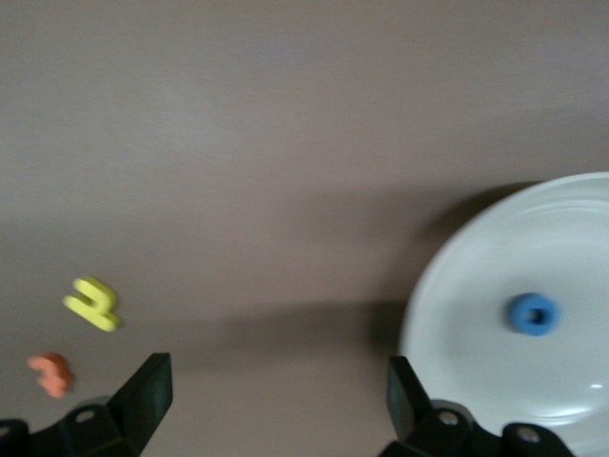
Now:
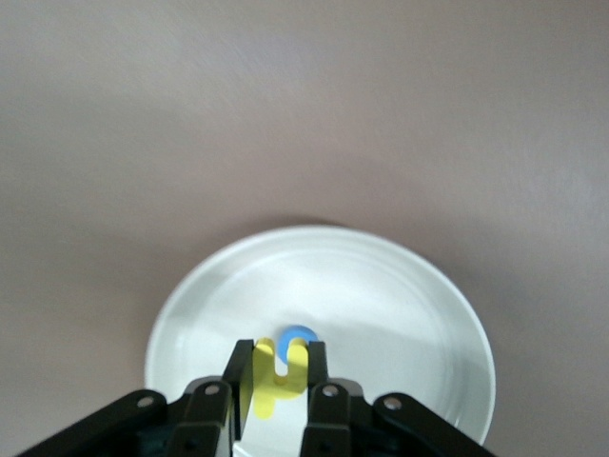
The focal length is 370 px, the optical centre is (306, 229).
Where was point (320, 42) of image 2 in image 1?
[445, 23]
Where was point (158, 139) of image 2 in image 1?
[326, 176]
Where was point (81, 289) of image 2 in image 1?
[300, 345]
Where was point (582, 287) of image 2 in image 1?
out of view
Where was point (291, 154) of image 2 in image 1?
[455, 136]
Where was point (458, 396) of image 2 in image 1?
out of view
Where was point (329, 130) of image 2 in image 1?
[483, 98]
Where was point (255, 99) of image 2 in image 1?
[403, 101]
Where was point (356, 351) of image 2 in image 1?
[592, 295]
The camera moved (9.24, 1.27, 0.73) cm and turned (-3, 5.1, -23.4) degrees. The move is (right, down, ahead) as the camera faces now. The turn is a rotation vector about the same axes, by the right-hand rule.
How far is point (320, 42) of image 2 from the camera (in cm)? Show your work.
In image 1: (445, 23)
Lens distortion: small
Corrected for the turn = (445, 23) rotated by (3, -5.1, 23.4) degrees = (485, 72)
Disparity in x = 485 - 320 = 165 px
Pixels from centre = 485 - 306 = 179 px
Depth = (focal length * move right - pixels from centre * move ahead) / disparity = (370 * 9.24 - 179 * 0.73) / 165 = (3418.8 - 130.67) / 165 = 3288.13 / 165 = 19.9 cm
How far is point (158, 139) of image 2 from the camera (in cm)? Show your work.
In image 1: (326, 176)
Lens distortion: small
Corrected for the turn = (326, 176) rotated by (3, -5.1, 23.4) degrees = (317, 163)
Disparity in x = 317 - 158 = 159 px
Pixels from centre = 317 - 306 = 11 px
Depth = (focal length * move right - pixels from centre * move ahead) / disparity = (370 * 9.24 - 11 * 0.73) / 159 = (3418.8 - 8.03) / 159 = 3410.77 / 159 = 21.5 cm
